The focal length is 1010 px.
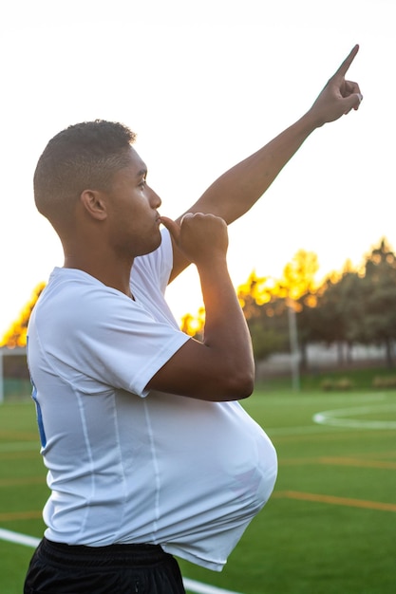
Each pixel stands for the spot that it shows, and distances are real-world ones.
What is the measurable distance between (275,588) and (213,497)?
4.76 metres

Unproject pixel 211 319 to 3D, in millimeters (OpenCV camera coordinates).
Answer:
(32, 54, 2443)

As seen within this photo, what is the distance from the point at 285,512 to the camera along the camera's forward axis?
1036 cm

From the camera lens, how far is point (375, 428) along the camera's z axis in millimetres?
22359

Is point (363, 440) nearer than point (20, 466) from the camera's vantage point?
No

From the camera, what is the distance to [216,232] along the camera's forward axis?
2.57m

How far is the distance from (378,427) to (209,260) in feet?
68.1

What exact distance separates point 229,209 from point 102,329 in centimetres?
108

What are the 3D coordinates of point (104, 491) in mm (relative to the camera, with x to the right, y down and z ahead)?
(-230, 483, 2498)

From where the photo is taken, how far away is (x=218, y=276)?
251 cm

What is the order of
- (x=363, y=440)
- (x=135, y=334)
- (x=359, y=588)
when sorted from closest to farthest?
1. (x=135, y=334)
2. (x=359, y=588)
3. (x=363, y=440)

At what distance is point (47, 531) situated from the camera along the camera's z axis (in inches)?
104

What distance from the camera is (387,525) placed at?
9.39 meters

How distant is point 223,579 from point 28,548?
2.07m

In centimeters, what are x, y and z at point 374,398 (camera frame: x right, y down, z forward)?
(753, 431, 4303)

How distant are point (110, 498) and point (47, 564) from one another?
0.30 metres

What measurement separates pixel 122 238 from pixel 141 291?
0.33 metres

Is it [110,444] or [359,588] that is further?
[359,588]

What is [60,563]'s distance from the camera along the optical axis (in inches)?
102

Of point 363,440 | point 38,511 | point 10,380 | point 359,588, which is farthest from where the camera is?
point 10,380

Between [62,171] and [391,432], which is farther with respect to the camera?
[391,432]

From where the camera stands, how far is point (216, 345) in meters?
2.39

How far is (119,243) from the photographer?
2.57 meters
